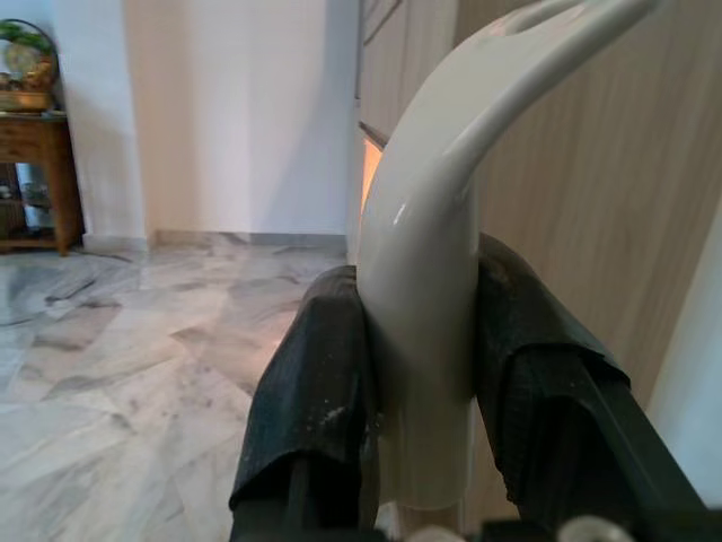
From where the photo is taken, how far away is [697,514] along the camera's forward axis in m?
0.064

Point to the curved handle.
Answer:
[433,293]

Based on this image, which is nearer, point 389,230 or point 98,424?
point 389,230

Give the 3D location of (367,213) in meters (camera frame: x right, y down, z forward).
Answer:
(0.001, -0.008, 0.077)

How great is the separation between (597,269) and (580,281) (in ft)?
0.104

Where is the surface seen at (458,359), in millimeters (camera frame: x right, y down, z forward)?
(16, 16, 74)

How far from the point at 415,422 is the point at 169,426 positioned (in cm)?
126.7

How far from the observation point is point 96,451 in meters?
1.076

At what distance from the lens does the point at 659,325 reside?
75.8 centimetres

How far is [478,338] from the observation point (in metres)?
0.071

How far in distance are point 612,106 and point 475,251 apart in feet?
2.203

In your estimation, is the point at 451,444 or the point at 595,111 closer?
the point at 451,444

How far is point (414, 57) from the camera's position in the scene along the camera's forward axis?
79.0cm

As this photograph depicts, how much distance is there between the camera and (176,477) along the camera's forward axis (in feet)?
3.356

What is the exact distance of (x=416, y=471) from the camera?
0.084 meters

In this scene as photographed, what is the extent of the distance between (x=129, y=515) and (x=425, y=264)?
3.647ft

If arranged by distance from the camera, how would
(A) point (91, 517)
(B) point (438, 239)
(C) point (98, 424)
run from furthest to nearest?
(C) point (98, 424)
(A) point (91, 517)
(B) point (438, 239)

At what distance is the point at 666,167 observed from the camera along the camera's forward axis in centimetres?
65.8
